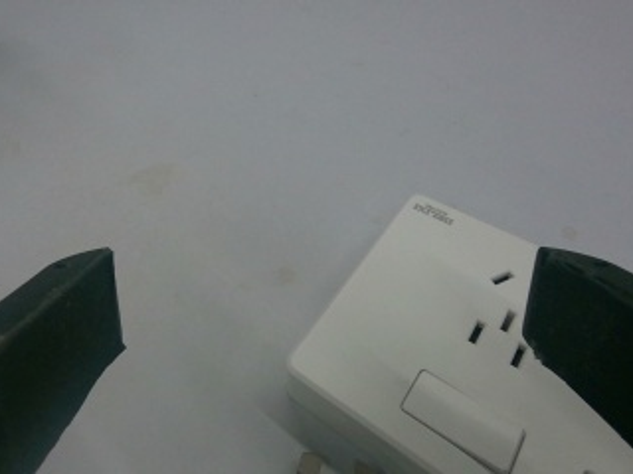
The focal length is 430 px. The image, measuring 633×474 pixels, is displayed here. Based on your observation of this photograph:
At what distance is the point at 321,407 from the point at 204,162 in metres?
0.14

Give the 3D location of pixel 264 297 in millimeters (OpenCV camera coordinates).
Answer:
(-21, 24, 169)

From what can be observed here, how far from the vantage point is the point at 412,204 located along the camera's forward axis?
0.17m

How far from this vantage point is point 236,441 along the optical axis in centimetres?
13.7

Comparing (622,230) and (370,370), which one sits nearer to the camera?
(370,370)

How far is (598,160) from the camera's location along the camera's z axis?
0.22 metres

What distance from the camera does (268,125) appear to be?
0.23 meters

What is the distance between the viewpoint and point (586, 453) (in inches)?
4.52

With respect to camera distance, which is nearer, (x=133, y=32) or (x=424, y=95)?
(x=424, y=95)

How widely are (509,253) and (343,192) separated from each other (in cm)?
7.8

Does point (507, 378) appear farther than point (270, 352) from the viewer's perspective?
No

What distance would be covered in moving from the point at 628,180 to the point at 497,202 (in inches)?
2.46

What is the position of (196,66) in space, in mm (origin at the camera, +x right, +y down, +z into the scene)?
(-77, -110, 271)

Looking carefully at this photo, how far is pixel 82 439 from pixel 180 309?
54mm

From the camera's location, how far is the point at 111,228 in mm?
189

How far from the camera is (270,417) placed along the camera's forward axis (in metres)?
0.14

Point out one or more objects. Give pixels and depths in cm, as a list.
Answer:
- strip (436, 336): 13.4 cm

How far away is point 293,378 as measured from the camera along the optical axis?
128mm
